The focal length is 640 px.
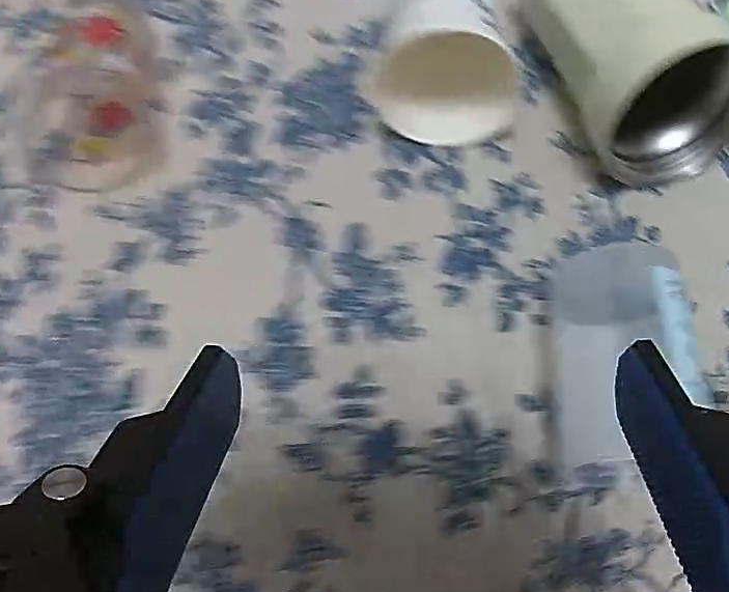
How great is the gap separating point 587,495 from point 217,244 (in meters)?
0.192

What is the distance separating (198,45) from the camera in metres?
0.348

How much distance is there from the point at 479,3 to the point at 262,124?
0.415ft

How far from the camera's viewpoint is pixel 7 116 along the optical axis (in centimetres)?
32.7

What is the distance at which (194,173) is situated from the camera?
30.5 cm

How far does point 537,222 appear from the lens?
28.7 cm

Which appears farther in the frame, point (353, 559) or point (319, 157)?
point (319, 157)

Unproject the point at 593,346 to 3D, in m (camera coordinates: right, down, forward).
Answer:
(0.095, 0.023, 0.256)

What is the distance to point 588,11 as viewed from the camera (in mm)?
264

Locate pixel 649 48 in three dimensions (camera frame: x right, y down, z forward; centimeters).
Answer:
(11.8, -10.1, 23.1)

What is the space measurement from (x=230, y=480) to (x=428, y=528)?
77 millimetres

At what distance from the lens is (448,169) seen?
30.3 centimetres

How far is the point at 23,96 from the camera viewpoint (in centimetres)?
33.4

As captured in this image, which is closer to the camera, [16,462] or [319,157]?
[16,462]

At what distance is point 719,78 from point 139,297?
0.982ft

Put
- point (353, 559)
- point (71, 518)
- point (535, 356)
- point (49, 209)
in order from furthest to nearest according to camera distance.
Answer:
point (49, 209)
point (535, 356)
point (353, 559)
point (71, 518)

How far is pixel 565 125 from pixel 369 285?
0.138 m

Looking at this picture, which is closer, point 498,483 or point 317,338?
point 498,483

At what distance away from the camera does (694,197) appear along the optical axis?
0.292 meters

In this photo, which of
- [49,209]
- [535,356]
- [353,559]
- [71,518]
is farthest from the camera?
[49,209]

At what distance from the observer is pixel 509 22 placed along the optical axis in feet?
1.155

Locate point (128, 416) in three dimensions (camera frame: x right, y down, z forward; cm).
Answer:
(-9.8, 5.2, 25.1)

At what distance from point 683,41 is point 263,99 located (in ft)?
0.699
